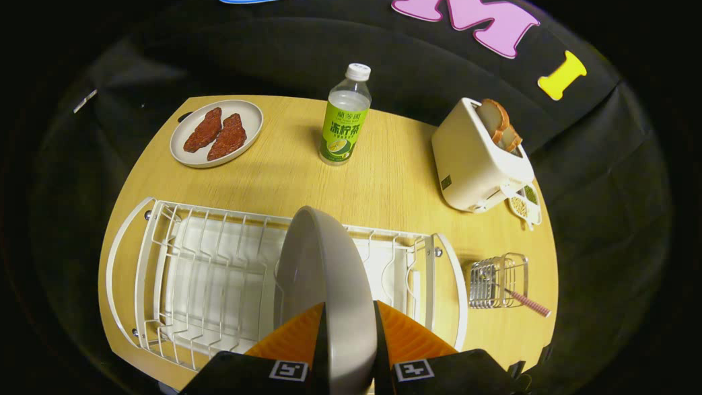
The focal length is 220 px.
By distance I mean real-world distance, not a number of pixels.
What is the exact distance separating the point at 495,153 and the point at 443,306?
296 millimetres

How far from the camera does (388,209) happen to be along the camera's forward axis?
37.7cm

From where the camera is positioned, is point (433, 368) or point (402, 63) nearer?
point (433, 368)

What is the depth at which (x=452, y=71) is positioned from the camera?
43.5cm

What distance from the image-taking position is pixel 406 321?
0.100m

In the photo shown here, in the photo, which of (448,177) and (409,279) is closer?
(409,279)

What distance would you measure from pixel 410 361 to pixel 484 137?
1.193 ft

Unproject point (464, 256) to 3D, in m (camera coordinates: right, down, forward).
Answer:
(0.212, 0.120, 0.357)

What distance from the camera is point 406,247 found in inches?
13.17

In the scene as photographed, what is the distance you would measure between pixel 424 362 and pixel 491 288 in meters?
0.308

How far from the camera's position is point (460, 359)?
2.16 inches

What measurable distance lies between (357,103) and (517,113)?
2.056 ft

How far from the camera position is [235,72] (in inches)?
16.76

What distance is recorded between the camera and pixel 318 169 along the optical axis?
0.394m

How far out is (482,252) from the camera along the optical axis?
36.9cm

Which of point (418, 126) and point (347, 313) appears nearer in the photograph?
point (347, 313)

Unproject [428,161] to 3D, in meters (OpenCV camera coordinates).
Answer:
(0.169, -0.094, 0.459)
